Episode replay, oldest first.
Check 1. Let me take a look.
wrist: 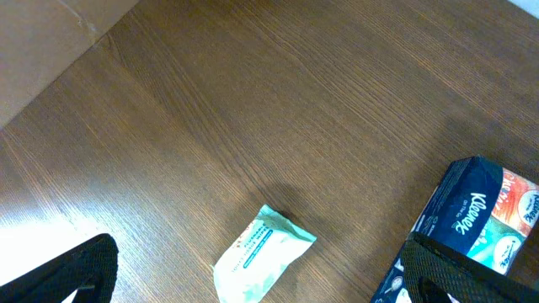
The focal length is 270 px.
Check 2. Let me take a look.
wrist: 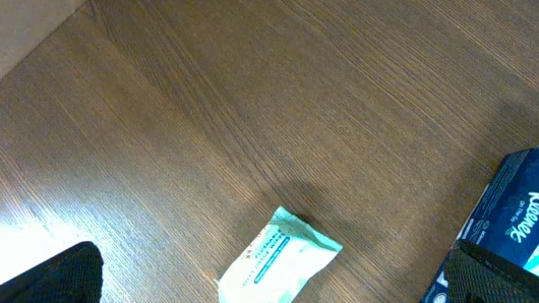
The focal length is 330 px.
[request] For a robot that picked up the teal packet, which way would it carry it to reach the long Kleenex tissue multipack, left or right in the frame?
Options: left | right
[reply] right
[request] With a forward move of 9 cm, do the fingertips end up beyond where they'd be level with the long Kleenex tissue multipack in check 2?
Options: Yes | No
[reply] No
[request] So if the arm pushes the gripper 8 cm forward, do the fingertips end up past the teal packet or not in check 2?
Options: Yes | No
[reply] No
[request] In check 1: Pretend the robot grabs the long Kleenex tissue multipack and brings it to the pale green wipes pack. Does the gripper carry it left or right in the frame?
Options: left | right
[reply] left
